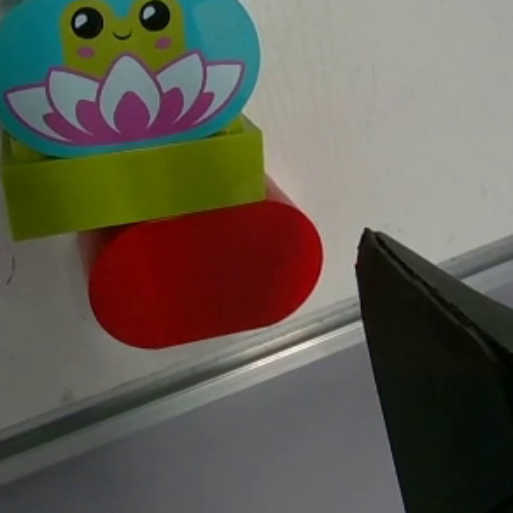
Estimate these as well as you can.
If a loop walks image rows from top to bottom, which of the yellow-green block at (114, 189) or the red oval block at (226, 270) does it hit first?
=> The yellow-green block.
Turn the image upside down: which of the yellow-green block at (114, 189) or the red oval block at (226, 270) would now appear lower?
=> The yellow-green block.
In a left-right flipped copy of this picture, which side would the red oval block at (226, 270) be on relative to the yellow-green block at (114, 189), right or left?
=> Left.
